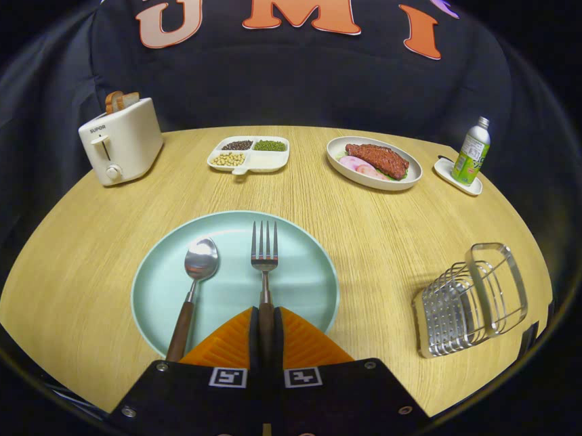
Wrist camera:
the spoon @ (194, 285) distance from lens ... 18.5 centimetres
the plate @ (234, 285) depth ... 21.0 centimetres
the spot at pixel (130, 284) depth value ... 19.6 centimetres
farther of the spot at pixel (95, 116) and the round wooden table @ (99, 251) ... the spot at pixel (95, 116)
